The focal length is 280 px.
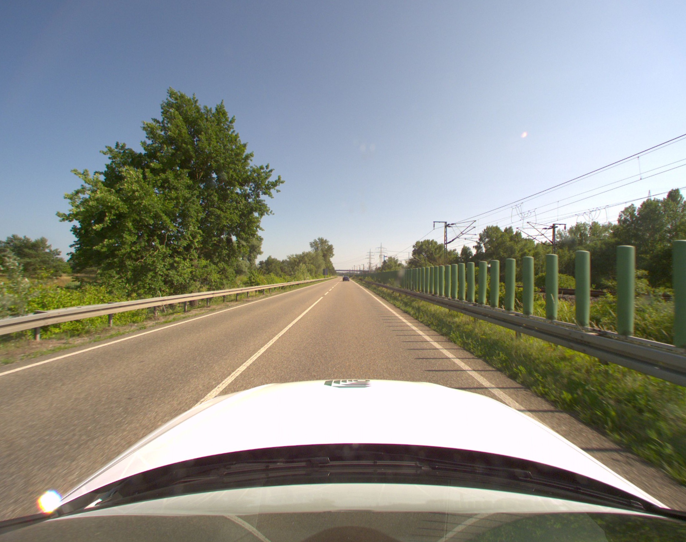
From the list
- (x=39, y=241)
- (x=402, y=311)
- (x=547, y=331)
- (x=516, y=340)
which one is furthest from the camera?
(x=39, y=241)

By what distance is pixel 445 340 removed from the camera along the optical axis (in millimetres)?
6363

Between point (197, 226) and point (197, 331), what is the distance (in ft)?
33.8

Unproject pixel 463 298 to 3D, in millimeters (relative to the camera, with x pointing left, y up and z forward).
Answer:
(-3917, -901, 9047)

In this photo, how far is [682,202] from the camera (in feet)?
257

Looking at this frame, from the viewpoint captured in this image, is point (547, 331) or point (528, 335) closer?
point (547, 331)

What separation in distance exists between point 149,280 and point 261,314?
20.8 feet

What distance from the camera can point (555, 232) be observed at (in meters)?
34.0

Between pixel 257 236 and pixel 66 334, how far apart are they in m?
13.2

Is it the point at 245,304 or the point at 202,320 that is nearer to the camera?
the point at 202,320

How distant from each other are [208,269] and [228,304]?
9.94ft

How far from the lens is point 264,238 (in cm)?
2030

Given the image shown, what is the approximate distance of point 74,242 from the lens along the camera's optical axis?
53.5 feet

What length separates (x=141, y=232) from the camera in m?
13.2

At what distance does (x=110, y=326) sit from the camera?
27.2 ft

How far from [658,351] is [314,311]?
9.95 m

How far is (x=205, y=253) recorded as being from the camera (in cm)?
1872

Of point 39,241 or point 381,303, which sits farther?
point 39,241

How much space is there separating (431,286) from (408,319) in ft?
11.9

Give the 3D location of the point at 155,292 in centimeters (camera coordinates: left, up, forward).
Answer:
(902, -104, 1351)

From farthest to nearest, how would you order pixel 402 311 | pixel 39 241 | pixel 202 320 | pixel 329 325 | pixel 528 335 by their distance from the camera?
pixel 39 241
pixel 402 311
pixel 202 320
pixel 329 325
pixel 528 335

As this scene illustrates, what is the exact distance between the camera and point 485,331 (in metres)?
6.65

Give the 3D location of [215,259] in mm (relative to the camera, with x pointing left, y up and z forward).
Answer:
(8886, 761, 19494)
